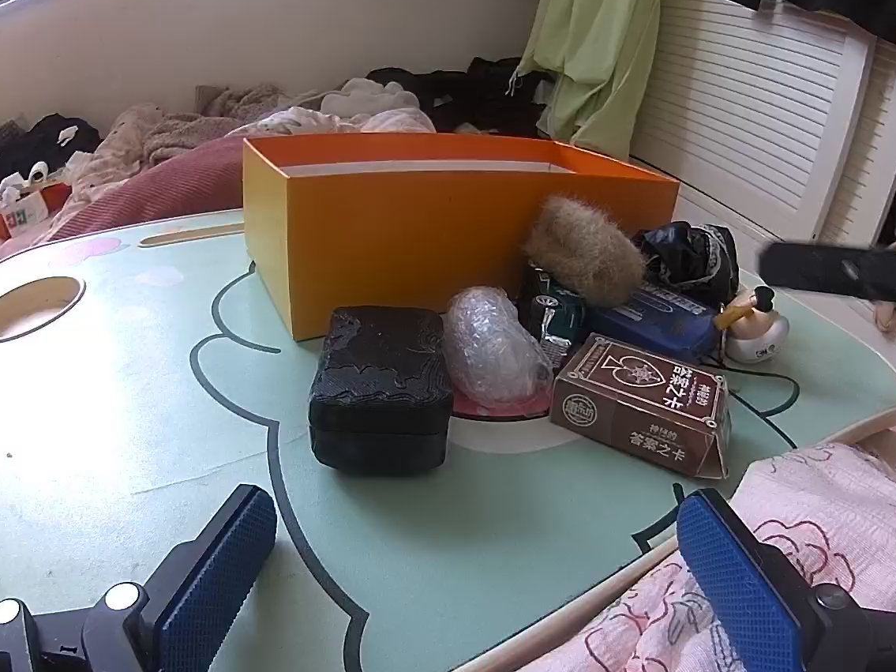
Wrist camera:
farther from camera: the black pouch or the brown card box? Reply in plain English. Looks like the brown card box.
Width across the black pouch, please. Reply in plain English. I'd say 3.6 centimetres.
